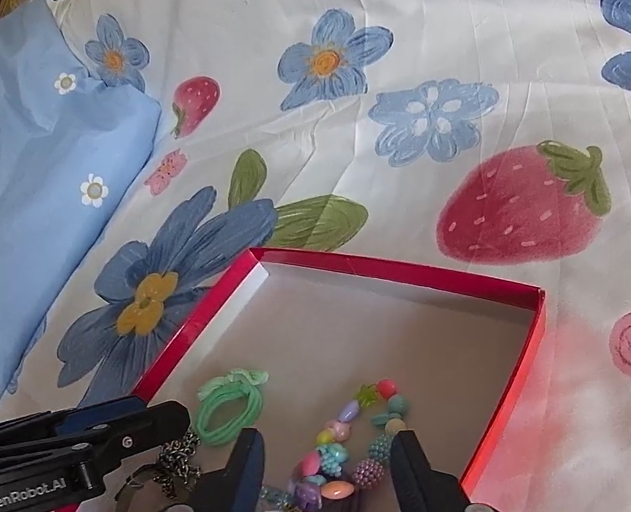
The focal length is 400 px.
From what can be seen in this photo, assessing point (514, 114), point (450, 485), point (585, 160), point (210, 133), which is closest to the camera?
point (450, 485)

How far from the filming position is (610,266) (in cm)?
15.9

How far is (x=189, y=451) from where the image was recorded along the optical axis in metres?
0.206

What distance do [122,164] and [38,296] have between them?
0.237m

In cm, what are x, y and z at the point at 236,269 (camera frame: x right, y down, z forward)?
(-5.9, 0.9, 29.0)

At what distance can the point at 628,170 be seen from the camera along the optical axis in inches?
7.18

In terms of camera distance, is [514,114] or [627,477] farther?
[514,114]

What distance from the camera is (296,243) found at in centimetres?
30.9

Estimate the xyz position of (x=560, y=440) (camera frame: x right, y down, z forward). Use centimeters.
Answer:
(9.8, 6.8, 12.1)

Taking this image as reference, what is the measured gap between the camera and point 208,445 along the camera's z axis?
20.5 centimetres

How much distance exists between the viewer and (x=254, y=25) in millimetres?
437

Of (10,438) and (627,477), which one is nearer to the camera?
(627,477)

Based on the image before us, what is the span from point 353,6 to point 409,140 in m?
0.195

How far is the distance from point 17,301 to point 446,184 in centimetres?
56.5

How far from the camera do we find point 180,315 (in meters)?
0.310

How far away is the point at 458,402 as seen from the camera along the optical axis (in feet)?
0.511

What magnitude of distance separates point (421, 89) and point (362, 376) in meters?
0.261

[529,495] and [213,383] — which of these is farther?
[213,383]

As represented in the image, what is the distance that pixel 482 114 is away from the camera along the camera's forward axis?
285mm

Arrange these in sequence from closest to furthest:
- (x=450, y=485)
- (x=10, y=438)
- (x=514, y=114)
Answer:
(x=450, y=485) < (x=10, y=438) < (x=514, y=114)

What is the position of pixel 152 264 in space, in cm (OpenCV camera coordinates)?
(-17.6, 0.3, 40.1)

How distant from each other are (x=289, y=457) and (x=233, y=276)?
0.486 feet

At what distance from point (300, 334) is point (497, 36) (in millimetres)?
335
